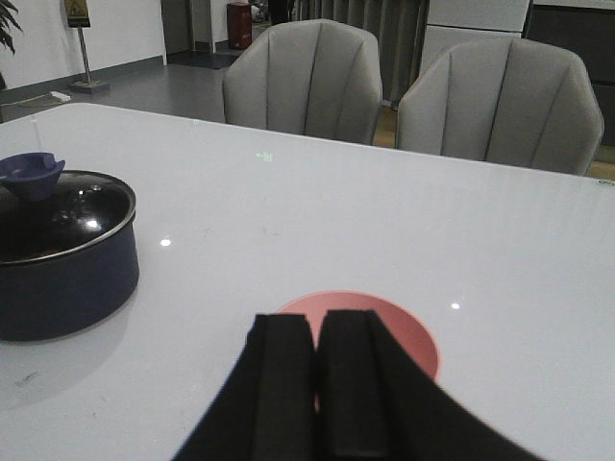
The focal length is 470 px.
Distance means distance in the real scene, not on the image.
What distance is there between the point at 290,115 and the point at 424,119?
422 millimetres

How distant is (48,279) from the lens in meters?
0.399

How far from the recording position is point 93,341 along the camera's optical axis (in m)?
0.434

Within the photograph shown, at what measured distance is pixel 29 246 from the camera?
0.402 m

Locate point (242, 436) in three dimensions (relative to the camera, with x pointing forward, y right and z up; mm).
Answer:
(69, -9, -31)

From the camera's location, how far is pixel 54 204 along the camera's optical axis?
44.7 cm

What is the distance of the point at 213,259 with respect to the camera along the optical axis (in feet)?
1.835

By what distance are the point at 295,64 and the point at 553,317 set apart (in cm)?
112.7

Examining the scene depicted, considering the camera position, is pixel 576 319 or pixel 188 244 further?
pixel 188 244

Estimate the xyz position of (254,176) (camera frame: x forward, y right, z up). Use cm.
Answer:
(78.3, -8.4, 7.2)

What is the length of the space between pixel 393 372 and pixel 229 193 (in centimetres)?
65.3

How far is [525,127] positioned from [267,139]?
2.287 feet

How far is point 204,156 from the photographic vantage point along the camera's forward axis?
2.802ft

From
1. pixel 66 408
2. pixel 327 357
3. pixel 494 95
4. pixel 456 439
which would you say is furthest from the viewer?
pixel 494 95

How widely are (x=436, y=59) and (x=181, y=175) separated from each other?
80.9cm

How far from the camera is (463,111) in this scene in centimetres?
126.5

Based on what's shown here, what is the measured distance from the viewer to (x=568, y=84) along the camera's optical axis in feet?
3.754

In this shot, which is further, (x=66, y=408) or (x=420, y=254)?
(x=420, y=254)

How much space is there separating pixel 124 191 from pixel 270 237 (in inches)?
7.49

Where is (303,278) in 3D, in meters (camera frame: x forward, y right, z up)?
(0.534, -0.002, -0.066)

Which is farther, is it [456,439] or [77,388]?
[77,388]

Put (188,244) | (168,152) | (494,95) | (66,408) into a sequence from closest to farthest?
(66,408) < (188,244) < (168,152) < (494,95)

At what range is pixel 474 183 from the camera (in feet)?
2.575
